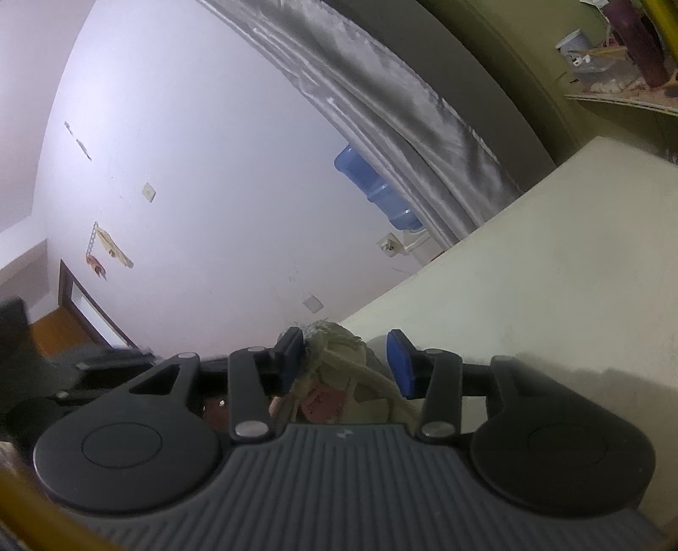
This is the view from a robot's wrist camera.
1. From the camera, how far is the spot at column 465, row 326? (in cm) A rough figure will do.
about 22cm
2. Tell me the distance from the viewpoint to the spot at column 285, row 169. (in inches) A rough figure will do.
about 52in
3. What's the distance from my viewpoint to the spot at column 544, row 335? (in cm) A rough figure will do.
about 16cm
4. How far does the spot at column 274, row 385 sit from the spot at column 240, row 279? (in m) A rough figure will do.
about 1.66m
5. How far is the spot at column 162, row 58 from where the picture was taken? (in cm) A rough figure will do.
about 114cm
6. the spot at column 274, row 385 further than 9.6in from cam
no
